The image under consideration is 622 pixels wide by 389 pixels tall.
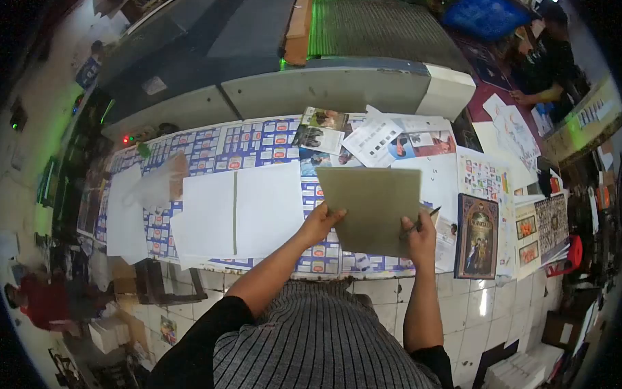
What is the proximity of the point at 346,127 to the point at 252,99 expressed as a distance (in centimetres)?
39.0

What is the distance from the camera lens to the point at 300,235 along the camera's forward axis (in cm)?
45.9

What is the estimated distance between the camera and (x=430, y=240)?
0.369m

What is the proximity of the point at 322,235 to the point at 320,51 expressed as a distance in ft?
2.409

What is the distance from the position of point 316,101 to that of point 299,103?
69 mm

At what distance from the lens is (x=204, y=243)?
0.679 metres

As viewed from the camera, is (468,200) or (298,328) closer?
(298,328)

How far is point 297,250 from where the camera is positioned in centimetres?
44.4

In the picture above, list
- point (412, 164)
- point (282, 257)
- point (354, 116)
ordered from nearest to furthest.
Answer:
1. point (282, 257)
2. point (412, 164)
3. point (354, 116)

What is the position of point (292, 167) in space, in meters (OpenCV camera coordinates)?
(-0.064, -0.094, 0.729)

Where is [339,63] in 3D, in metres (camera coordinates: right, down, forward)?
(0.104, -0.474, 0.654)

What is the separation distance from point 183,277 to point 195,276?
11.03 inches

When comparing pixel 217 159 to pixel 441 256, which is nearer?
pixel 441 256

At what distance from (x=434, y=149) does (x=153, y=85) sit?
46.29 inches

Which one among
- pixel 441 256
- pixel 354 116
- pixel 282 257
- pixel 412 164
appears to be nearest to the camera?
pixel 282 257

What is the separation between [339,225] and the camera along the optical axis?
1.717 feet

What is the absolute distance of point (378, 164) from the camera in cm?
69.1

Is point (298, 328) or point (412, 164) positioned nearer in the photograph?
point (298, 328)

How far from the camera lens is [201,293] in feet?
4.094

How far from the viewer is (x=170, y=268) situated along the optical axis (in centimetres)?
140.9

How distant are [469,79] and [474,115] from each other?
0.197 m

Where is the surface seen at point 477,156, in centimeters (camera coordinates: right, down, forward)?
(68.3, -16.0, 65.7)

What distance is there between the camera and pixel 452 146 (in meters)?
0.684
